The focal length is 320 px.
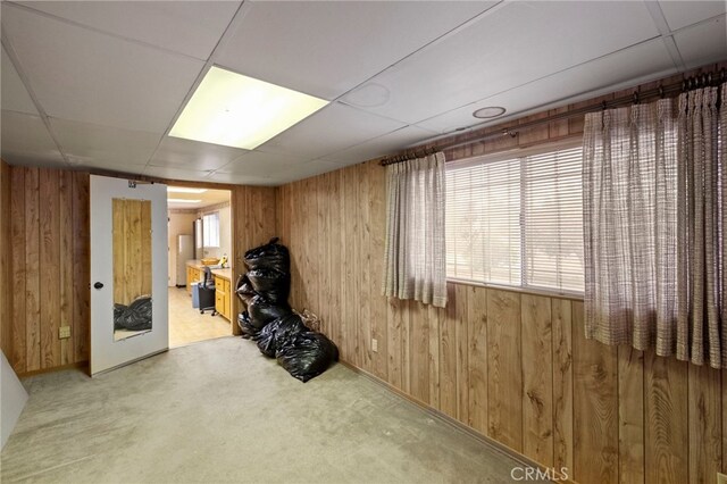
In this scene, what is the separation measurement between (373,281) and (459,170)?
136 centimetres

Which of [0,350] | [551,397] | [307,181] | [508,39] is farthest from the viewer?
[307,181]

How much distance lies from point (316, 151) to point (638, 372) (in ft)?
8.43

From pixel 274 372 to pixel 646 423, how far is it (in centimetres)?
299

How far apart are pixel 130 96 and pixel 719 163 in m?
2.69

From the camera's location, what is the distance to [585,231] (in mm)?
1721

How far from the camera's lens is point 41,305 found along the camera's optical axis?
3.42 m

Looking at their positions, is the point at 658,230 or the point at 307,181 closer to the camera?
the point at 658,230

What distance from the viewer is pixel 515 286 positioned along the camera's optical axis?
2133 millimetres

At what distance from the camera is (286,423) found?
2490 millimetres

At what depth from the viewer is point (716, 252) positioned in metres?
1.35

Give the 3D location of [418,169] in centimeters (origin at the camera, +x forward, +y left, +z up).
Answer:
(258, -44, 57)

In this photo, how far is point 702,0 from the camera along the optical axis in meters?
1.01

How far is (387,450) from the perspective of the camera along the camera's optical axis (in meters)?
2.19

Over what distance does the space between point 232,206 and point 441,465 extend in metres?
4.00

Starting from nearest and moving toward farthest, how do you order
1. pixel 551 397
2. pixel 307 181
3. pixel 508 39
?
1. pixel 508 39
2. pixel 551 397
3. pixel 307 181

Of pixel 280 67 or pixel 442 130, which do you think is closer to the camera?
pixel 280 67

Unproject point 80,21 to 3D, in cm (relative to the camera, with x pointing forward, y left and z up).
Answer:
(107, 93, 73)

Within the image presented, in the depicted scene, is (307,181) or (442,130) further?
(307,181)

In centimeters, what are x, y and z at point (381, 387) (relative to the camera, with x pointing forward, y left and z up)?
(308, -17, -139)

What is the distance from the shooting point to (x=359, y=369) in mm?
3398

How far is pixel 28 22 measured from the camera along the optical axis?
1.07m

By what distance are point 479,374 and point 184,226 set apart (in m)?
9.28
